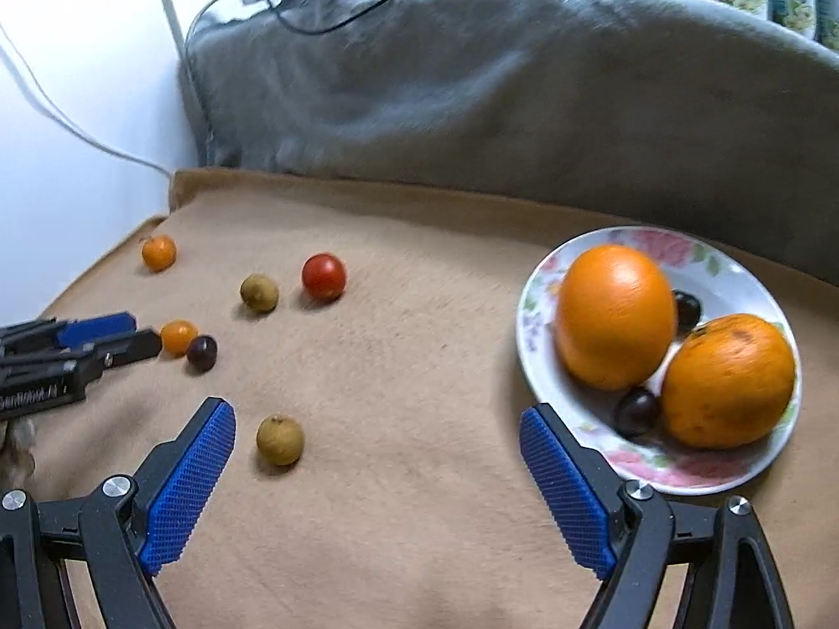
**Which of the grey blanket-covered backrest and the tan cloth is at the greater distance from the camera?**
The grey blanket-covered backrest.

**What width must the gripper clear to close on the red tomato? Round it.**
3 centimeters.

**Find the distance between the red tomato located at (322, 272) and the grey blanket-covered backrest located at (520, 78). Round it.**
19 centimeters.

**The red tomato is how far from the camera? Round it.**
27 centimeters.

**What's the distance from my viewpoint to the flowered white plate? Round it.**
20 centimeters.

